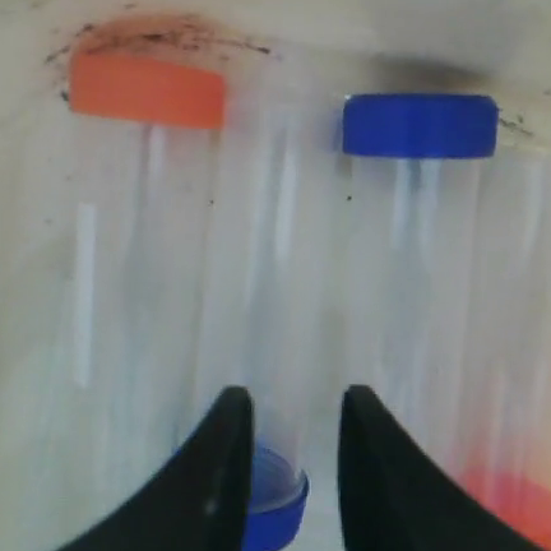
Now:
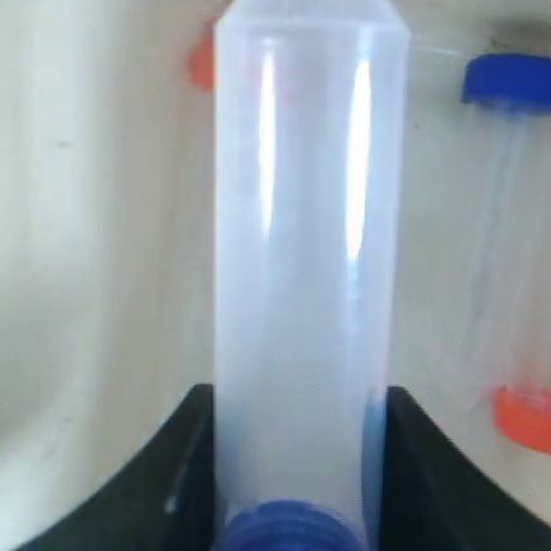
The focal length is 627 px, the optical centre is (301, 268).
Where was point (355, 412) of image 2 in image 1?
moved
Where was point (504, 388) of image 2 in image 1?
hidden
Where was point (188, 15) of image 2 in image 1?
out of view
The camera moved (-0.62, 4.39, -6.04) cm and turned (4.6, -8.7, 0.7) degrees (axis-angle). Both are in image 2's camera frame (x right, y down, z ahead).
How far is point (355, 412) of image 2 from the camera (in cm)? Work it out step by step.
Match in image 1: it moved, so can't triangulate
Depth by eye ≈ 9.4 cm
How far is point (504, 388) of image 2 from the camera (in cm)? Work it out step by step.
Match in image 1: hidden, so can't triangulate
Depth by eye ≈ 22.7 cm
